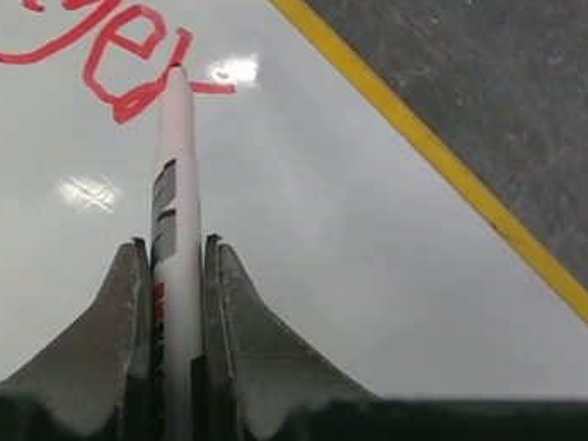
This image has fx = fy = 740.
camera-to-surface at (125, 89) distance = 8.5 inches.
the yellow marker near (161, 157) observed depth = Not in frame.
